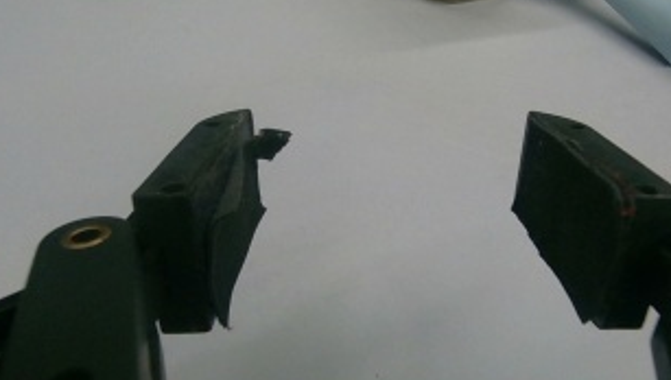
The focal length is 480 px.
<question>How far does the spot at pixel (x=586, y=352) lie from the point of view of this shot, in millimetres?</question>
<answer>147 millimetres from the camera.</answer>
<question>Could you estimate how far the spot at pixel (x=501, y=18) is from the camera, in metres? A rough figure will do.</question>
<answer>The camera is 0.31 metres from the spot at pixel (x=501, y=18).</answer>
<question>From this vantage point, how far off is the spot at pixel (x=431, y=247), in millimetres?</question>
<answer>Its depth is about 172 millimetres.</answer>
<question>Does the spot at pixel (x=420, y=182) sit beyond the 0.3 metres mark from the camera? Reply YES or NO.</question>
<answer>NO</answer>
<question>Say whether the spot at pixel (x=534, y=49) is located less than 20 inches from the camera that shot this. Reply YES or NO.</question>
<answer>YES</answer>
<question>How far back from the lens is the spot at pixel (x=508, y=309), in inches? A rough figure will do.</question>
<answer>About 6 inches.</answer>
